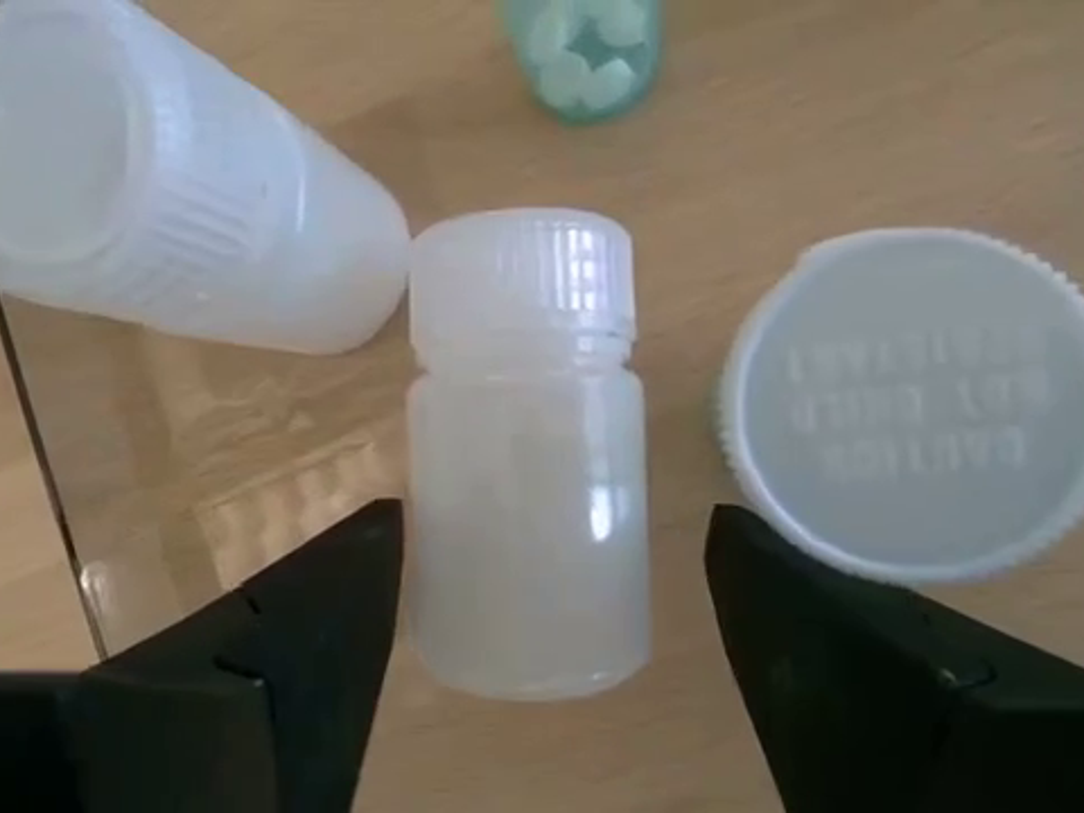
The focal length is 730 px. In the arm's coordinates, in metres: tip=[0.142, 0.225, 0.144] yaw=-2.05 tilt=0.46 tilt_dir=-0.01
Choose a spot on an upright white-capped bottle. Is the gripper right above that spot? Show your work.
Upright white-capped bottle: pixel (522, 452)
Going straight down, the gripper lands at: (560, 541)
Offset right in the image ~ -0.002 m
Offset up in the image ~ 0.014 m
Image right, in the arm's axes = (cos(yaw), sin(yaw)) = (cos(-2.05), sin(-2.05)) = (-0.461, -0.887)
Image up, in the arm's axes = (-sin(yaw), cos(yaw)) = (0.887, -0.461)
Move = offset right * image right + offset up * image up = -0.002 * (-0.461, -0.887) + 0.014 * (0.887, -0.461) = (0.013, -0.005) m
New position = tip + move = (0.142, 0.225) + (0.013, -0.005) = (0.155, 0.220) m
Distance to move = sqrt(0.013**2 + (-0.005)**2) = 0.014 m
Lined up (within 0.02 m)? 0.014 < 0.02, so yes
